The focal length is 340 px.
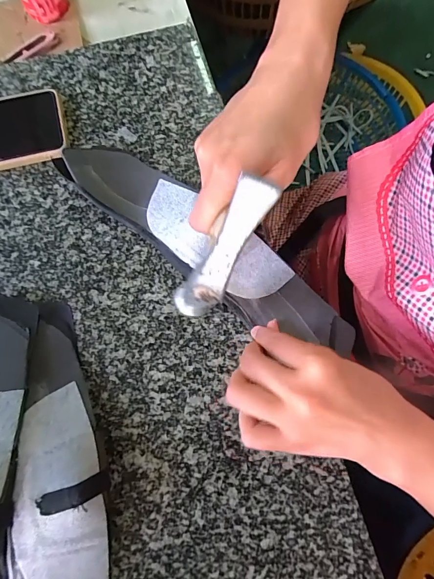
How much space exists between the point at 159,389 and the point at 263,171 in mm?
196

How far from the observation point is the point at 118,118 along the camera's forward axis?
1.186 ft

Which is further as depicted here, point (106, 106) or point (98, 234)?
point (106, 106)

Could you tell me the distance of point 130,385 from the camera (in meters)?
0.30

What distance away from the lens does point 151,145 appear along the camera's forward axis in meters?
0.35

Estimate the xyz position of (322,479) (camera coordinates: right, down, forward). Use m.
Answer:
(0.087, 0.157, 0.283)

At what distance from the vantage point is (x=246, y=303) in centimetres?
31.1

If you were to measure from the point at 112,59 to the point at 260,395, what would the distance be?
1.260 ft

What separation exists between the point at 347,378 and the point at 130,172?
0.27 m

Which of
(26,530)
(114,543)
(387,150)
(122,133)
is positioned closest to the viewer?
(26,530)

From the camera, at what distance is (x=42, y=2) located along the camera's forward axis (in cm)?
38.7

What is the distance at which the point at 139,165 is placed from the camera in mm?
346

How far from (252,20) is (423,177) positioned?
2.211 ft

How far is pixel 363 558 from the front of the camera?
271 mm

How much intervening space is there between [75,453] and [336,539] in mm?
215

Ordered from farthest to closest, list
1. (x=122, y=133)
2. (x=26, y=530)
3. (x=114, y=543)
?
1. (x=122, y=133)
2. (x=114, y=543)
3. (x=26, y=530)

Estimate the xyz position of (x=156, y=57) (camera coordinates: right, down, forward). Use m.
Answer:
(-0.067, -0.256, 0.380)

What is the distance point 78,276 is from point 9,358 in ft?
0.29

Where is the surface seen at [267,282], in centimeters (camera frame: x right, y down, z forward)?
(4.6, -0.6, 31.2)

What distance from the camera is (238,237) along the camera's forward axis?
0.19 metres

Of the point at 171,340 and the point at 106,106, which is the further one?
the point at 106,106

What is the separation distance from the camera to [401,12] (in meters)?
1.19

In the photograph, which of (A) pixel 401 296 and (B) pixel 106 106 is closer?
(A) pixel 401 296
